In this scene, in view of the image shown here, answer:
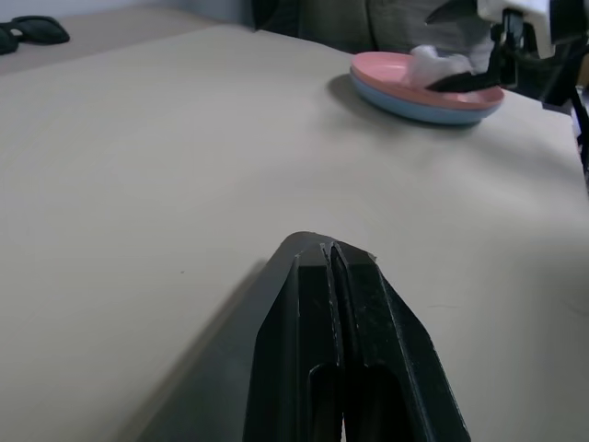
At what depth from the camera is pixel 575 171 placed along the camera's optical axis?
0.367 meters

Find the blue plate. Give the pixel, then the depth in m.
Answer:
[414,110], 0.389 m

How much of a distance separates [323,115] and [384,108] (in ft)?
0.244

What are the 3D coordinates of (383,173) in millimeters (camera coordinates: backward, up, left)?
(-318, 44, -77)

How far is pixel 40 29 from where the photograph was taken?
49.0 cm

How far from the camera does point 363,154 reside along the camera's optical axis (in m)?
0.341

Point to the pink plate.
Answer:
(383, 70)

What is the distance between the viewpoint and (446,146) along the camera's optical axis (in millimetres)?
372

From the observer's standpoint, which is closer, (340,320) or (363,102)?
(340,320)

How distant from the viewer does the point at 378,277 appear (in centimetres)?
7.5

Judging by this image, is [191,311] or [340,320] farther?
[191,311]

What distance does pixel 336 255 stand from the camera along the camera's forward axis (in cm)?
8.3

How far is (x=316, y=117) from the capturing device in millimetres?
391

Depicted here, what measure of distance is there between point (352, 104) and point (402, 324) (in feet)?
1.318

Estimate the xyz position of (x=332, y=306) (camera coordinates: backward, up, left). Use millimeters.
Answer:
(-68, -15, -7)

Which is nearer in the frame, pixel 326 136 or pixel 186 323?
pixel 186 323

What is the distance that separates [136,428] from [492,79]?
1.301ft

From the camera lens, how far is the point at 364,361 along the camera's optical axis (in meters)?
0.058

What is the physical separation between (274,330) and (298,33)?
2.911 ft
